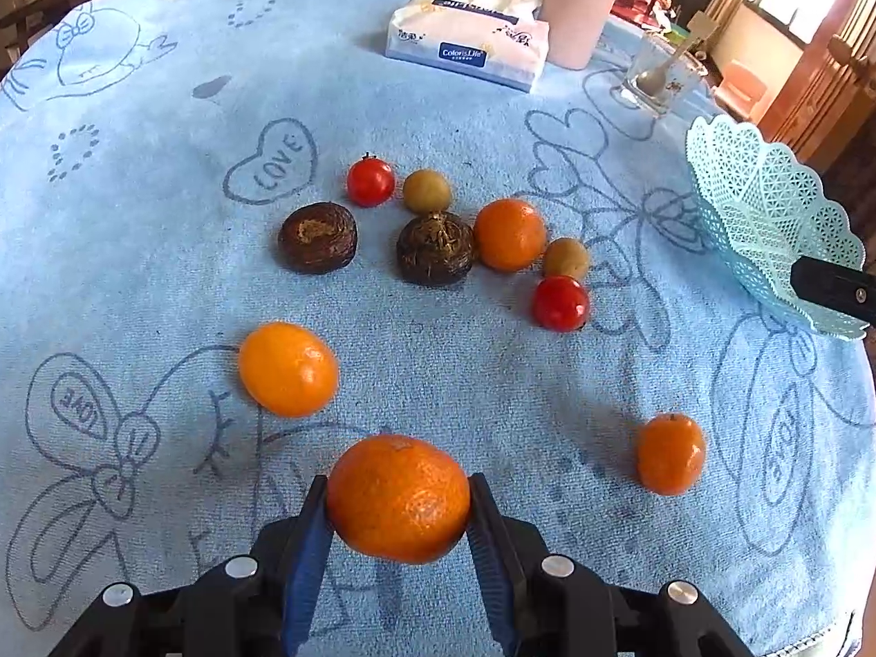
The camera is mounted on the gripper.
Ignore everything else; how wide is the orange mandarin at column 398, row 499 (metres)? Number only. 0.036
For the orange mandarin at column 398, row 499 and the blue cloth at column 127, row 267, which is farther from the camera? blue cloth
